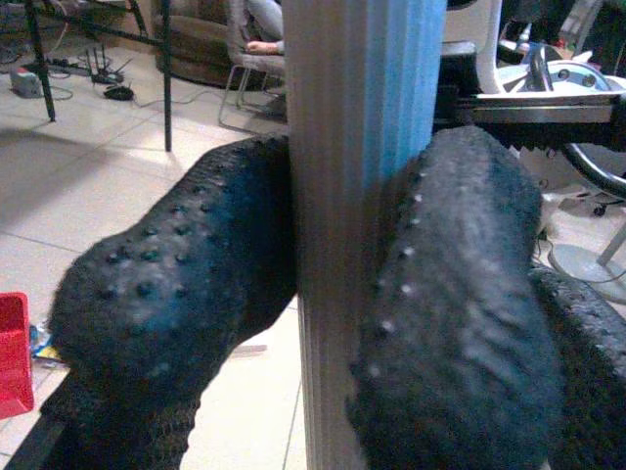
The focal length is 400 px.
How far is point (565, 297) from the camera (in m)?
0.082
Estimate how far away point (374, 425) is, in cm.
4.5
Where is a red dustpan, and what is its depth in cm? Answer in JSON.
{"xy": [16, 381], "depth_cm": 86.5}
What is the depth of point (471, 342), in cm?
4.6
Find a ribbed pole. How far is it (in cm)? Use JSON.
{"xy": [364, 56], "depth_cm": 5.6}
